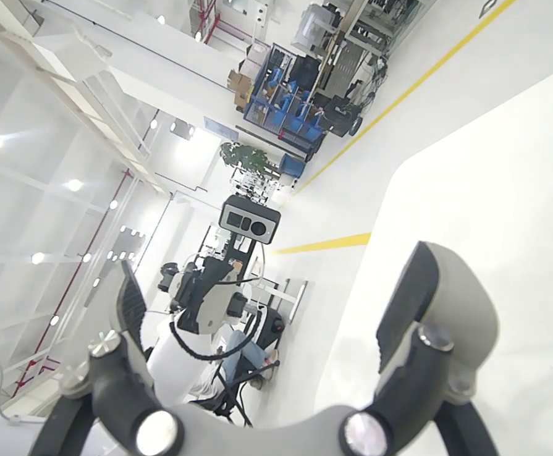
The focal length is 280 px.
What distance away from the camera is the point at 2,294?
4768 mm

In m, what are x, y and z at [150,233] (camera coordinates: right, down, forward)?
(-3.207, 0.152, 6.827)

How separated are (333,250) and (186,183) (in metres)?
5.307

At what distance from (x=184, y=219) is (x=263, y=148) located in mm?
2651

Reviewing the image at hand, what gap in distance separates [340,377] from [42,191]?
6.511 metres

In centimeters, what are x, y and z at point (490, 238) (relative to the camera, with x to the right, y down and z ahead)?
(26.7, 1.4, 35.5)

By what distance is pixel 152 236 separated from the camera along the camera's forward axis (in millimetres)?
6737

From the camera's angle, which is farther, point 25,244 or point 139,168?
point 139,168

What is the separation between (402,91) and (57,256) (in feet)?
22.702

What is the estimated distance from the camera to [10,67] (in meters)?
4.140

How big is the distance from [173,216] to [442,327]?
724.4 cm

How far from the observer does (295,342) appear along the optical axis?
2596 mm

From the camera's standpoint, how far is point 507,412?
0.828 ft

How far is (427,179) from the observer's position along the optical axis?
54.4cm

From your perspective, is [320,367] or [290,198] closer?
[320,367]

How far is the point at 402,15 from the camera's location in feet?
12.142

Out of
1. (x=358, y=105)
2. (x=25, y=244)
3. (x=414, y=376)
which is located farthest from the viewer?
(x=25, y=244)

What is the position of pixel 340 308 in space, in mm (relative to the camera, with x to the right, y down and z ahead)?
(484, 622, 2093)

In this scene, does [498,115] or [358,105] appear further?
[358,105]

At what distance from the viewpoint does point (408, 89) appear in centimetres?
270.2

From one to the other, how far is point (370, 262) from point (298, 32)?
4.420 metres

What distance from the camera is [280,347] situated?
2.899 m

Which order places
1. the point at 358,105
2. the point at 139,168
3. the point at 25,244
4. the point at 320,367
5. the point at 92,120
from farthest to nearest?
the point at 139,168
the point at 92,120
the point at 25,244
the point at 358,105
the point at 320,367
